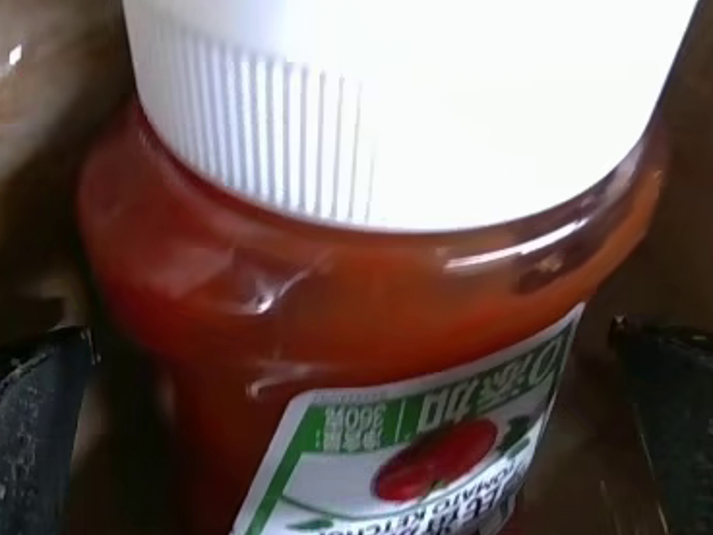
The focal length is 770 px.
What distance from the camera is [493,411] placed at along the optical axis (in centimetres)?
8.9

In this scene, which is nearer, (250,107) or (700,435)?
(250,107)

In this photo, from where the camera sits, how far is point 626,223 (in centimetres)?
7.8

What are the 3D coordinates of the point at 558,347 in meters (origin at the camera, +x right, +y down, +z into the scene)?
(0.023, 0.009, 0.092)

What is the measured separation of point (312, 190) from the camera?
0.063m

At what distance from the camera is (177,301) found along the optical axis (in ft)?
0.229

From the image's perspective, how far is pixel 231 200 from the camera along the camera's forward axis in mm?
70

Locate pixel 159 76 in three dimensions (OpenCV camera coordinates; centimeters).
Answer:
(-1.7, -1.7, 6.5)

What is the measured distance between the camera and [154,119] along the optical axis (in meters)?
0.070

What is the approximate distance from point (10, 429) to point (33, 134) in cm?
3.5

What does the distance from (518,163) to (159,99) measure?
0.031m

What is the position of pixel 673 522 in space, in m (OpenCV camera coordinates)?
(0.037, 0.030, 0.092)

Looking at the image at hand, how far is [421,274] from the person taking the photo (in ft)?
0.216

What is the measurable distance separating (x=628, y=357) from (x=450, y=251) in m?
0.044

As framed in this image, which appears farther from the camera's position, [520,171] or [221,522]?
[221,522]

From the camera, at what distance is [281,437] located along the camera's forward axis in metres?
0.078

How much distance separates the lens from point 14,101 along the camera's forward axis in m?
0.083

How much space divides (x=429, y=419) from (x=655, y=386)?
1.22 inches

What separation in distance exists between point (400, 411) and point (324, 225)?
0.075ft
